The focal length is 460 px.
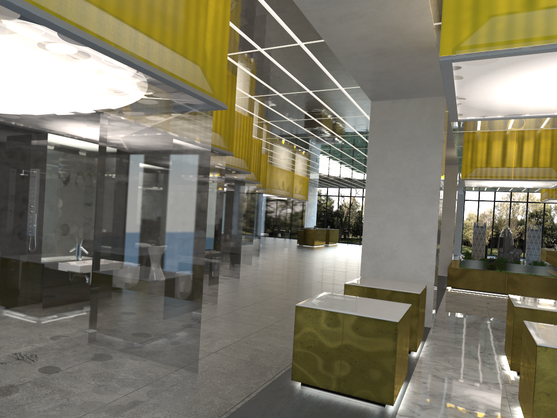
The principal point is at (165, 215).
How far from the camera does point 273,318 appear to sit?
1077cm

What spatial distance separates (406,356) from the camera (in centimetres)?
677

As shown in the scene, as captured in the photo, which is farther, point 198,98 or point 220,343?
point 220,343

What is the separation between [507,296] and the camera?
659 inches

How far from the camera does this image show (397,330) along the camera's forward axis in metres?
5.71

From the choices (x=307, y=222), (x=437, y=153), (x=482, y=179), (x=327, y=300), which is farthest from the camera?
(x=307, y=222)

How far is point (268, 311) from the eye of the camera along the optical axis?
1147 cm

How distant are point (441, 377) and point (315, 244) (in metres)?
34.5

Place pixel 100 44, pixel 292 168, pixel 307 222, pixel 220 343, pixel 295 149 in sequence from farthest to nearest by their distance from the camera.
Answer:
pixel 307 222 > pixel 292 168 > pixel 295 149 > pixel 220 343 > pixel 100 44

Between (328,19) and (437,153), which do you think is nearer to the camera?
(328,19)

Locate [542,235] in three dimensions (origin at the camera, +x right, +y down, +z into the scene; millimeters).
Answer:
(32655, 1721, 40231)

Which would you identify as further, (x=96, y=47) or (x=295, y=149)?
(x=295, y=149)

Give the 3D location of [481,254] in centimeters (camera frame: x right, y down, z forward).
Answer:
(1282, 156, 1884)

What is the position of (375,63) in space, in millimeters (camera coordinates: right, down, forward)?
(3991, -2891, 8827)

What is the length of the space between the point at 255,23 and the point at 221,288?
27.5 ft

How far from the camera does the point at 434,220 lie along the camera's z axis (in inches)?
424

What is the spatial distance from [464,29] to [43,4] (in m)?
4.29

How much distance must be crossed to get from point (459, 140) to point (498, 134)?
2182 millimetres

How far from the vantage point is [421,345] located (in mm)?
9129

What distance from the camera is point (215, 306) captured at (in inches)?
459

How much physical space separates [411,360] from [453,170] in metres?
17.8

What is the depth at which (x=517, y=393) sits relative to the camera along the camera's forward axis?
6716 millimetres

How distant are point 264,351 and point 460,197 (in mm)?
41290
